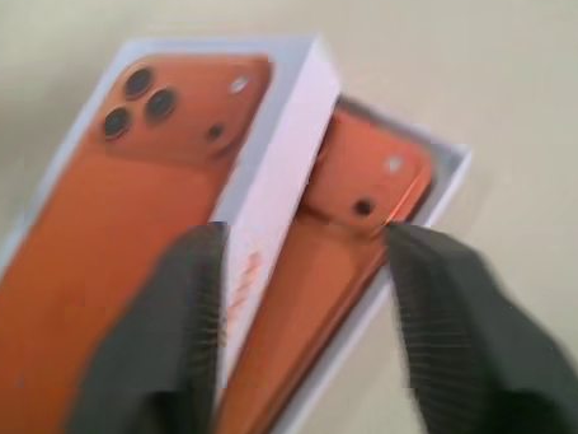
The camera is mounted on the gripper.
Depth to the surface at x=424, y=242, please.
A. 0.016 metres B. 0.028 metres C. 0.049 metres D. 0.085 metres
D.
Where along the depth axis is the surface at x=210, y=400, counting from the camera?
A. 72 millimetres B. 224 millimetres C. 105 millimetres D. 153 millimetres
A.
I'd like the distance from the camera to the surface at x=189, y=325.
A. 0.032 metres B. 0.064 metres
B.
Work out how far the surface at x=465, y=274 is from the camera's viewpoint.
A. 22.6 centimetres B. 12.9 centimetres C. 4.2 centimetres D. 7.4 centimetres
D.
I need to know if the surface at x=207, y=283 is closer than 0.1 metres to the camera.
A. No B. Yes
B.
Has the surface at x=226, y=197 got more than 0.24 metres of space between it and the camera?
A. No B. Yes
A.
